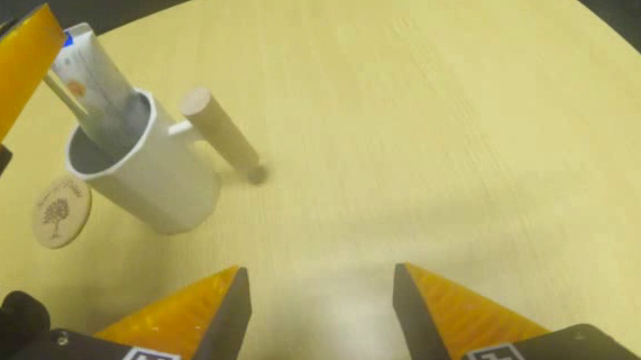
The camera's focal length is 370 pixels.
What distance is the surface at (x=593, y=138) from the camera at, in cm?
Answer: 22.0
What is the Euclidean distance between the surface at (x=593, y=138) and the cup located at (x=145, y=169), in cm?
Answer: 31.6
Depth difference? the surface at (x=280, y=108) vs. the surface at (x=94, y=52). I need it in cm.
Answer: 14.0
Guess how far the cup located at (x=145, y=169) is from the lens. I need it in cm.
Answer: 19.0
In this image, which is closer: the surface at (x=437, y=153) or the surface at (x=192, y=110)?
Answer: surface at (x=192, y=110)
please estimate depth for the surface at (x=415, y=154)
I need it in cm.
Answer: 25.5
What depth would a depth sensor at the camera report for the surface at (x=478, y=77), in cm?
Answer: 27.5
